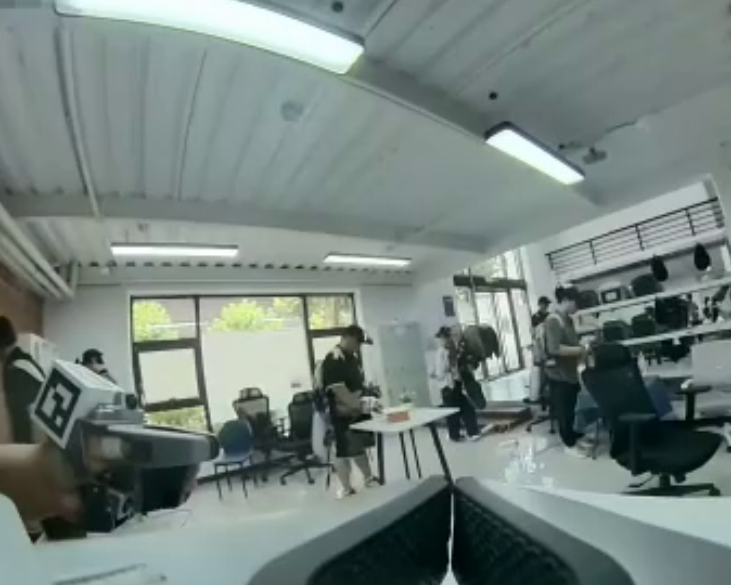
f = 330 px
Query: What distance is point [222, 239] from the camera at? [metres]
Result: 3.88 m
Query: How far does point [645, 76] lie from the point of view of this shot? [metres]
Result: 1.53 m
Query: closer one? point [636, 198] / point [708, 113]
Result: point [708, 113]
